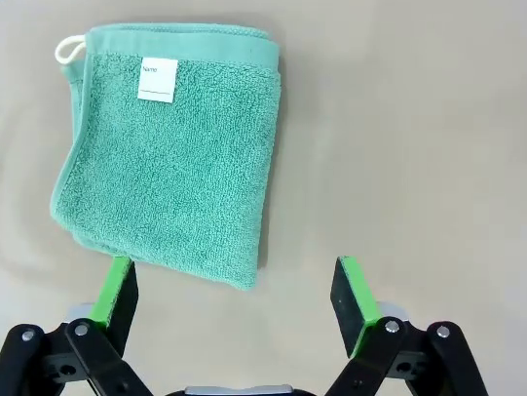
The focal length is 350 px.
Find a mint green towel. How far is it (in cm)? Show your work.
Position in the image: (162, 181)
Endpoints: (149, 261), (178, 24)
Span in pixels = √((178 − 149)² + (261 − 24)²) = 239 px
Actual span ≈ 17.9 cm
Depth = focal length × actual span / span in pixels = 350 × 17.9 / 239 = 26.2 cm
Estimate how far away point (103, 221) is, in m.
0.267
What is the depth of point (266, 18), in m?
0.231
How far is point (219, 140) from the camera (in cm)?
23.9
